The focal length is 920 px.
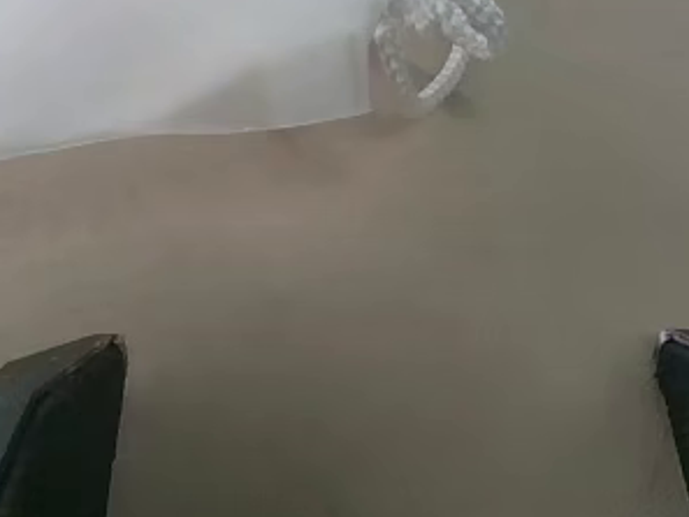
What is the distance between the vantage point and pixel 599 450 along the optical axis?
0.100 meters

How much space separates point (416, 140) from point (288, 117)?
0.054 feet

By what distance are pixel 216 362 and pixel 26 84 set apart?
4.1cm

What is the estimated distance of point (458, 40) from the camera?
0.120 metres

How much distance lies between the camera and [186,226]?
0.365ft

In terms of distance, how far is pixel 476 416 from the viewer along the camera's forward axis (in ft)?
0.332

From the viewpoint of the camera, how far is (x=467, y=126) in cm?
11.9

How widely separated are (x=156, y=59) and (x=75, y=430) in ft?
0.162

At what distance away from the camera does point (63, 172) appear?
0.362 ft

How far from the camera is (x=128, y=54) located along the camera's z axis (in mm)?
111

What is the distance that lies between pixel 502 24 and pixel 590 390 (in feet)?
0.166

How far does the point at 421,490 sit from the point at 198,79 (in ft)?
0.185

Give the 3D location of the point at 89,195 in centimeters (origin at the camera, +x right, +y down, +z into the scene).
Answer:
(-3.1, -0.8, 11.0)

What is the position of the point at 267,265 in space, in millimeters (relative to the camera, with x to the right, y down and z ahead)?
(-9, 1, 110)

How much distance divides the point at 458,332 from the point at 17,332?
0.050m

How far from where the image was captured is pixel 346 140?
0.118 meters

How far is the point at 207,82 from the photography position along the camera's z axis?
11.4 cm

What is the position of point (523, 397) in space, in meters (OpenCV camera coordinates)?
(0.020, 0.016, 0.103)
